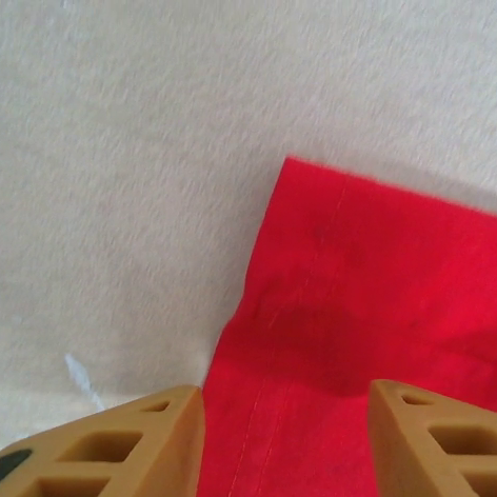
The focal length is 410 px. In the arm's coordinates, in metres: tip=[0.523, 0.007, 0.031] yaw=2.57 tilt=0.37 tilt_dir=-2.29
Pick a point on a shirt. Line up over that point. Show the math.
Shirt: pixel (420, 305)
Going straight down, the gripper lands at: (280, 385)
Gap right in the picture ≈ 0.034 m
Gap up in the picture ≈ 0.021 m
Picture right, in the arm's axes = (cos(yaw), sin(yaw)) = (cos(2.57), sin(2.57)) = (-0.841, 0.541)
Picture up, in the arm's axes = (-sin(yaw), cos(yaw)) = (-0.541, -0.841)
Move = gap right × picture right + gap up × picture up = 0.034 × (-0.841, 0.541) + 0.021 × (-0.541, -0.841) = (-0.040, 0.001) m
Goal = tip + move = (0.523, 0.007) + (-0.040, 0.001) = (0.483, 0.008) m
Length of the move = √((-0.040)² + 0.001²) = 0.040 m
Lined up already (within 0.02 m)? 0.040 ≥ 0.02, so no
